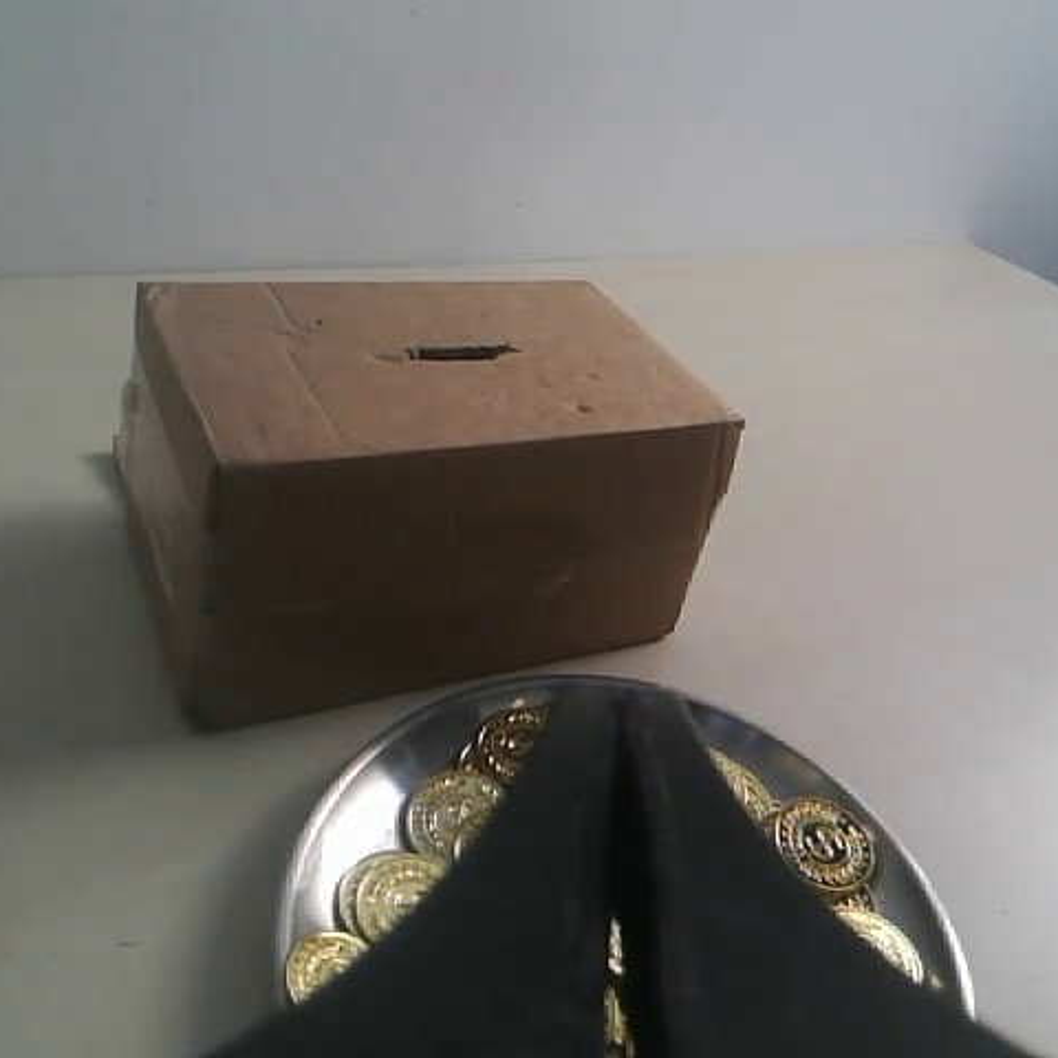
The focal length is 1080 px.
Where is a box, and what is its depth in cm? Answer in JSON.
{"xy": [397, 486], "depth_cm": 34.3}
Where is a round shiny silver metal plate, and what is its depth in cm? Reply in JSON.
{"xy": [353, 821], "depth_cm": 33.3}
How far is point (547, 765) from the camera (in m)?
0.096
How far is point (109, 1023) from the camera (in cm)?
27.5
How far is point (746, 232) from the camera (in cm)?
94.6
